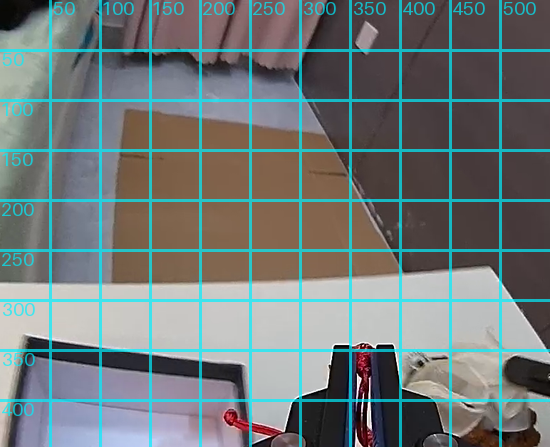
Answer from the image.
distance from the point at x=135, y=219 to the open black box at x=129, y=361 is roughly 80 cm
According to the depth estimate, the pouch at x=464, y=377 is 24 cm from the camera.
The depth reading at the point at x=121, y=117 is 122 cm.
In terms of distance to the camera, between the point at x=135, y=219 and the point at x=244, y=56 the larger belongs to the point at x=244, y=56.
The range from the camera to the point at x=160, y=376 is 19 cm.
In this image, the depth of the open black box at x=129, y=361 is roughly 19 cm.
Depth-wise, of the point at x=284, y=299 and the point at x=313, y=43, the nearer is the point at x=284, y=299.
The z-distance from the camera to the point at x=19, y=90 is 42 cm.
